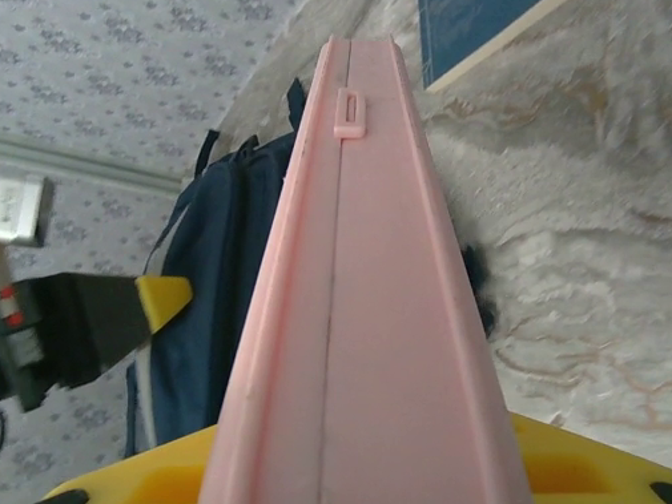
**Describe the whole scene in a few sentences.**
A long pink plastic object with a small raised slot near its far end fills the middle of the view, with yellow gripper parts at the bottom edge. Behind it on the left are a dark blue bag and a black and yellow piece of equipment, in front of a wall with floral wallpaper. On the right is a grey and brown marbled floor, with part of a flat blue object at the top.

**what depth is the spot at (343,165) at**
Approximately 10.0 cm.

**So how far away from us is the spot at (600,341) in this picture?**
Approximately 23.6 cm.

**Is the spot at (596,341) more in the foreground than the pink pencil case at pixel (358,286)? True or false?**
False.

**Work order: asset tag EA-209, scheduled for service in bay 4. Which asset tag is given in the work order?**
EA-209

**The pink pencil case at pixel (358,286) is how far from the spot at (596,341)?**
Approximately 20.7 cm.

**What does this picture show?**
It shows a close view of a long pink plastic object above a marbled floor, with a dark blue bag beside it and floral wallpaper behind.

